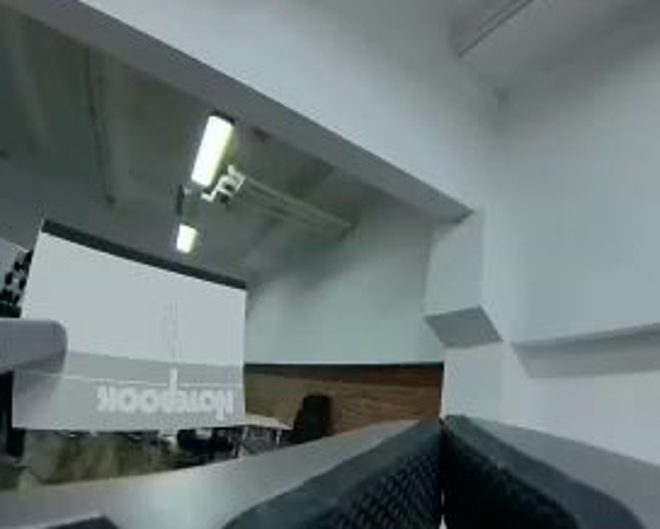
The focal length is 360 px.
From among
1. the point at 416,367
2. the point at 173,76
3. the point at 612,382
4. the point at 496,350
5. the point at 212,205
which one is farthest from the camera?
the point at 212,205

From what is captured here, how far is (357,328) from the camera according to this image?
294.2 cm

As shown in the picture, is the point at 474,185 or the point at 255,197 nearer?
the point at 474,185

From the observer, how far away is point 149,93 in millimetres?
3481

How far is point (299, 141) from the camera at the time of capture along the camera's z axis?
1579mm

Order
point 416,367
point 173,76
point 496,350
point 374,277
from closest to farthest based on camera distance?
point 173,76 < point 496,350 < point 416,367 < point 374,277

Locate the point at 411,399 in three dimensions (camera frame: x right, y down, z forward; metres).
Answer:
(0.491, 0.879, 2.280)

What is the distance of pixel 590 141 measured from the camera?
4.434 feet

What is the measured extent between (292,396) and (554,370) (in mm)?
3248

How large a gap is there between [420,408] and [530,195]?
4.720 ft

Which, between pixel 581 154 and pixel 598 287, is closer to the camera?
pixel 598 287

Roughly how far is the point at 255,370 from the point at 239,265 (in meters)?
1.911

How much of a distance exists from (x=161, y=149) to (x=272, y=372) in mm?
3097

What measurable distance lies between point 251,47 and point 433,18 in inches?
50.24

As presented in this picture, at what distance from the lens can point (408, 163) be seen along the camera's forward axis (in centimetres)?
160.6

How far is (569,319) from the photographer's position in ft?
4.061

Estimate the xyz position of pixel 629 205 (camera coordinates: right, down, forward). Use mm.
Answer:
(1153, -228, 1103)

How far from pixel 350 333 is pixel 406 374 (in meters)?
0.736

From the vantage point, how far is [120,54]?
1.321 meters

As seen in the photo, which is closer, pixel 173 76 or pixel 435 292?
pixel 173 76

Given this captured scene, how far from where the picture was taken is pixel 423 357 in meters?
2.083

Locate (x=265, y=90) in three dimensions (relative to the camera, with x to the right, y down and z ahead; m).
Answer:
(-0.271, -0.656, 1.369)

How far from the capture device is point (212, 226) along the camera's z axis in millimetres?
5474
